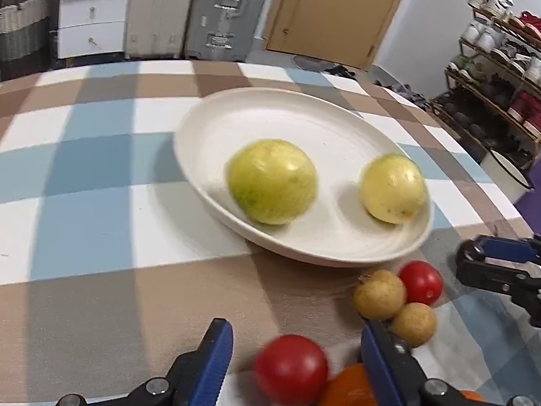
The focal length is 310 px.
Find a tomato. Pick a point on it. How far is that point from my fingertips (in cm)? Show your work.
Where the fingertips would meet: pixel (295, 328), depth ≈ 13.1 cm
Tomato: pixel (291, 368), depth ≈ 14.1 cm
Ahead = object depth - fingertip depth = 14.1 - 13.1 = 1.0 cm
Right of the fingertips ≈ -0.2 cm
Down from the fingertips ≈ 2.4 cm
Distance = √(ahead² + right² + down²) = √(1.0² + (-0.2)² + 2.4²) = 2.6 cm
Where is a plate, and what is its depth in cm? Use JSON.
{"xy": [214, 122], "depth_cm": 29.2}
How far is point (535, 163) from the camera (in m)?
1.391
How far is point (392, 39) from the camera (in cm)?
284.0
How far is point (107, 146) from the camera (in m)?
0.247
